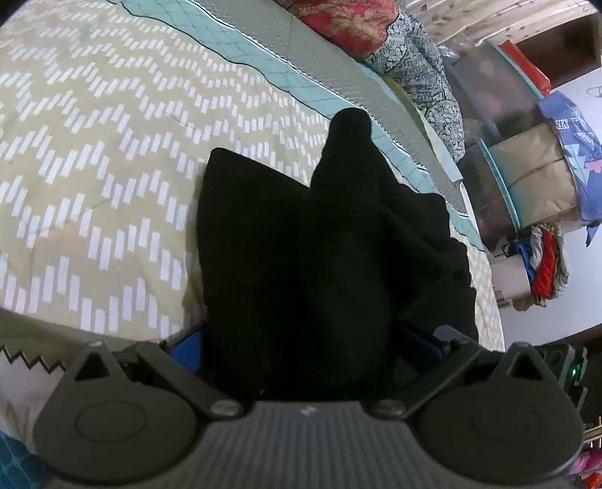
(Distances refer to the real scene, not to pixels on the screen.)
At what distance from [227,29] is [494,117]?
106.7 centimetres

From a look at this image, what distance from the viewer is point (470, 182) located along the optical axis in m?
0.815

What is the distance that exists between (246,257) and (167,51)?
184 millimetres

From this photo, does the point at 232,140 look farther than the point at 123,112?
Yes

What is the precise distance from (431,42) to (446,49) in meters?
0.493

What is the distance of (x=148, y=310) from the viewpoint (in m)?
0.107

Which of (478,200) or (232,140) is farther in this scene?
(478,200)

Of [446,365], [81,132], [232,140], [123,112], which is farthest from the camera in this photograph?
[232,140]

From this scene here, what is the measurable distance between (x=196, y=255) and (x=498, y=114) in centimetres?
119.6

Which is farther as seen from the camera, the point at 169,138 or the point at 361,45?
the point at 361,45

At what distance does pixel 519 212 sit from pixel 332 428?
0.943 meters

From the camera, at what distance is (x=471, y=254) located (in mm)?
513

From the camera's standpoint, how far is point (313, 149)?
0.246 meters

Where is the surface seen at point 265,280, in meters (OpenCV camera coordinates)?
(-0.020, 0.011, 0.134)

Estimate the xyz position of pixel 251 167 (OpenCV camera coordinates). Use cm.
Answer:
(-3.4, -5.5, 16.3)

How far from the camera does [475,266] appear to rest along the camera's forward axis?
19.92 inches

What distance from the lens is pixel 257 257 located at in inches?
5.47

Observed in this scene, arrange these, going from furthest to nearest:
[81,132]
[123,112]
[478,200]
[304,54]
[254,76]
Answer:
1. [478,200]
2. [304,54]
3. [254,76]
4. [123,112]
5. [81,132]

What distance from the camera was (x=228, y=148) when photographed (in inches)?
6.84

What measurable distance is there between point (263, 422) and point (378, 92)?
1.934ft

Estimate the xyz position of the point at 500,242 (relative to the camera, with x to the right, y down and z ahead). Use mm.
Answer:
(643, -51, 771)

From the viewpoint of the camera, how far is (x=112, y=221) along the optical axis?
106 mm

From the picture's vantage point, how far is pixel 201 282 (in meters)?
0.131
